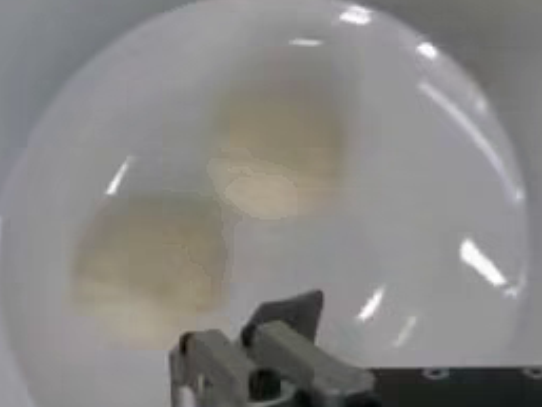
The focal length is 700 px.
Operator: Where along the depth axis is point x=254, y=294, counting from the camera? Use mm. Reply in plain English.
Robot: Seen from the camera, point x=254, y=294 lies at a depth of 454 millimetres.
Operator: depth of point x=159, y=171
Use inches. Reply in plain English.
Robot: Along the camera's viewing axis, point x=159, y=171 is 17.1 inches out.
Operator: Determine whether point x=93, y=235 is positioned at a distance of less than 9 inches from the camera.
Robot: No.
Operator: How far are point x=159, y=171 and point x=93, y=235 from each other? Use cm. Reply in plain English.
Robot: As the crow flies, point x=159, y=171 to point x=93, y=235 is 5.1 centimetres.
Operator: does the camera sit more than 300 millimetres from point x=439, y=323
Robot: Yes.
